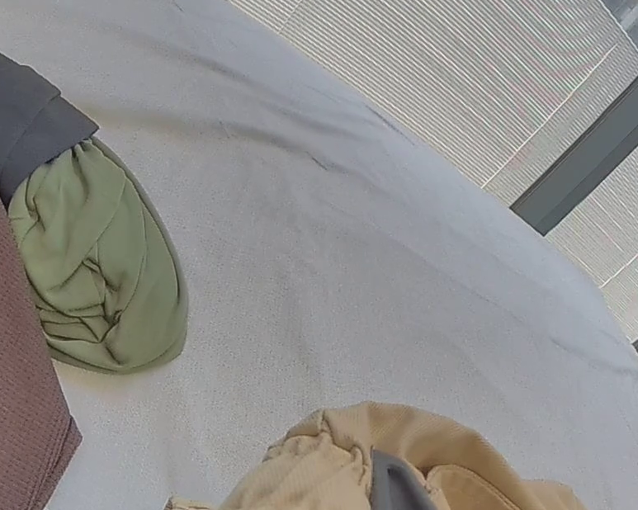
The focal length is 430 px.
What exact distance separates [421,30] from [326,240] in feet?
3.11

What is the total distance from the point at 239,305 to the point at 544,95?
131.4 centimetres

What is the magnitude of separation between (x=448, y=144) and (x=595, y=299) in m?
0.69

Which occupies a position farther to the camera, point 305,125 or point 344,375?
point 305,125

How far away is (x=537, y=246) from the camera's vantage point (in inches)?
45.96

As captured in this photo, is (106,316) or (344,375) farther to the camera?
(344,375)

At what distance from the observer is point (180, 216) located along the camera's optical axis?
0.32m

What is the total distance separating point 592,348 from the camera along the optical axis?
2.561ft

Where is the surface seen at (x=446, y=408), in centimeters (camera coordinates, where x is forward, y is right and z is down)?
(35.3, 11.0, 13.5)

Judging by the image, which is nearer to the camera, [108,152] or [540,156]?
[108,152]

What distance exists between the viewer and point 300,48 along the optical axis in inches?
43.71

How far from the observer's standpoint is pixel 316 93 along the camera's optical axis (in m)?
0.78

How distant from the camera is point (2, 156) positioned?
0.637 feet

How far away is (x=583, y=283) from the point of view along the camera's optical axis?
1288 mm

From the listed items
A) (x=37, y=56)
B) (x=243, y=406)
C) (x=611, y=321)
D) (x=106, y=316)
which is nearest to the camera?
(x=106, y=316)

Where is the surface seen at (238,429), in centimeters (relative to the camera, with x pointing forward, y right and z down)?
(23.1, -4.6, 9.8)

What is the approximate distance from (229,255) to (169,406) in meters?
0.14

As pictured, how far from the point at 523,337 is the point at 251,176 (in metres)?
0.44

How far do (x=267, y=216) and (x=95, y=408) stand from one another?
0.24 meters

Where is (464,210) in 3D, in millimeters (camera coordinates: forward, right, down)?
(871, 307, -93)

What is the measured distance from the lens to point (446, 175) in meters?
1.02

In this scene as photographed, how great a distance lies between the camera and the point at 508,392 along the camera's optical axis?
439mm

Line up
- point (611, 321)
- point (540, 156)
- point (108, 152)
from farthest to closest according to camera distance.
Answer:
point (540, 156)
point (611, 321)
point (108, 152)
